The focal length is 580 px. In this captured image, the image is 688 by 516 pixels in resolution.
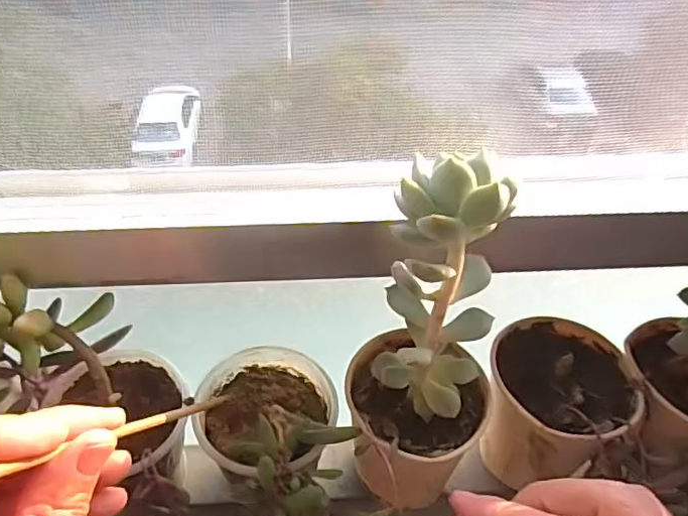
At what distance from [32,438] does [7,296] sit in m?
0.099

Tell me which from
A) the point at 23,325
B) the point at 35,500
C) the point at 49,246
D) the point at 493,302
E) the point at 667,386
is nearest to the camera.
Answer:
the point at 35,500

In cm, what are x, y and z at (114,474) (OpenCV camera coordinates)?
(-7.9, 7.4, 19.4)

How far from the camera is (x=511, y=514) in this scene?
8.52 inches

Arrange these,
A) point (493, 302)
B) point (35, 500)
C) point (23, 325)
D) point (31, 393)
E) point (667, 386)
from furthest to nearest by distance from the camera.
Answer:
point (493, 302)
point (667, 386)
point (31, 393)
point (23, 325)
point (35, 500)

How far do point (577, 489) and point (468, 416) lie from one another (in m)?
0.071

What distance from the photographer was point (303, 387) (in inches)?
12.01

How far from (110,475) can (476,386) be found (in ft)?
0.579

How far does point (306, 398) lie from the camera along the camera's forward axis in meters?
0.300

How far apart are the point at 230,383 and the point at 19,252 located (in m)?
0.121

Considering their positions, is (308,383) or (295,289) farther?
(295,289)

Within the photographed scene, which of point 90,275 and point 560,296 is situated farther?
point 560,296

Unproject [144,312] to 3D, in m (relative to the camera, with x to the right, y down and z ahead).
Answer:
(-0.120, 0.033, 0.342)

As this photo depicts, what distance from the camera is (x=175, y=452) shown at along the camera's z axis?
290mm

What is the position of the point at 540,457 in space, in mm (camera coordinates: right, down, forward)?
(99, 100, 297)

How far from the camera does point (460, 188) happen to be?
0.651 ft

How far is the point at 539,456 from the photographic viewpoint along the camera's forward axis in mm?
297

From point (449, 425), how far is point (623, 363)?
0.100 m

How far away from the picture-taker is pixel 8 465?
5.88 inches

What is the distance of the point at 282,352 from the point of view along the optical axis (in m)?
0.308

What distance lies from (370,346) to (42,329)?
0.516 ft

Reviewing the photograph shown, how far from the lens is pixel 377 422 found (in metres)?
0.279

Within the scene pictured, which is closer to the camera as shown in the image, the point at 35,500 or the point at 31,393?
the point at 35,500
